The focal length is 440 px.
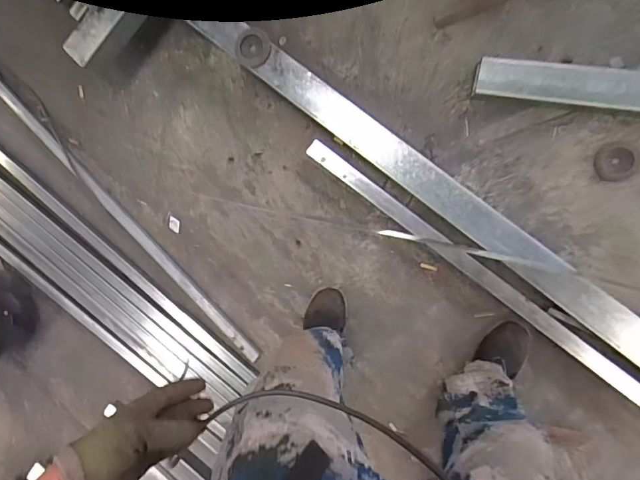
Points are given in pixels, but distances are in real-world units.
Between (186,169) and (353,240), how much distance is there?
477 millimetres

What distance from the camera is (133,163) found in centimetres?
115.2

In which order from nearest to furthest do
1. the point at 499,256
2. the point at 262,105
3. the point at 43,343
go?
the point at 499,256
the point at 262,105
the point at 43,343

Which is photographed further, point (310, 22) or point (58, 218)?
point (58, 218)

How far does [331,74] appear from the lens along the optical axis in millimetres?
1060

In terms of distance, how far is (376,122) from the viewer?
3.207 feet

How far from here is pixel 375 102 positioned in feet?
3.448

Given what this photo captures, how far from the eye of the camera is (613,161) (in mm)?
996

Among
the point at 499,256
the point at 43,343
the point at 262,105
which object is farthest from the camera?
the point at 43,343

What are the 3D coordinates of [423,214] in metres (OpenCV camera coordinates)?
(0.242, -0.061, 1.066)

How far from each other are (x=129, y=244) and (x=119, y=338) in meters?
0.266

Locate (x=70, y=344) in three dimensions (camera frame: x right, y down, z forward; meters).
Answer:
(-0.731, 0.306, 1.222)

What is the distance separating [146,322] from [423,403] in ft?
2.458

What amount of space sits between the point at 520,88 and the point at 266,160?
0.590 metres

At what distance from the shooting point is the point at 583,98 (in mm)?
972

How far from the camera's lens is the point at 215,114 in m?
1.116

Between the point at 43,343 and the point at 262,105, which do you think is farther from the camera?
the point at 43,343

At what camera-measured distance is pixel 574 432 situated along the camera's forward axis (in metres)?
1.053

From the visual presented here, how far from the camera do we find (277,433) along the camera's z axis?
1.734 feet

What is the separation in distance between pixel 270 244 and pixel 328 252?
0.500 ft

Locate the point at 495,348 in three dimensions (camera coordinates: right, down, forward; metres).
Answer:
(0.402, 0.250, 1.059)

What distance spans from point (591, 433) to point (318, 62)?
105.9 cm
